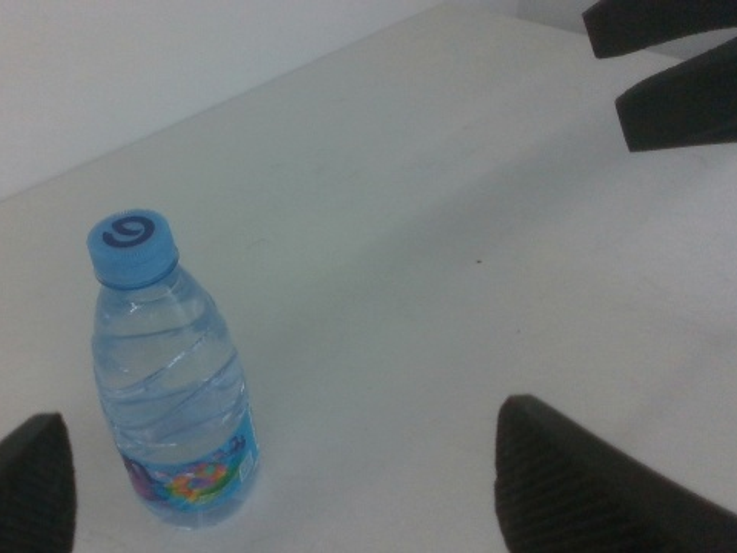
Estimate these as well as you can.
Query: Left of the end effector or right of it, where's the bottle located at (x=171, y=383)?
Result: Left
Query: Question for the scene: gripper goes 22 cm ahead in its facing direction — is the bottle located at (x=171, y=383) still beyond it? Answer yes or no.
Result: No
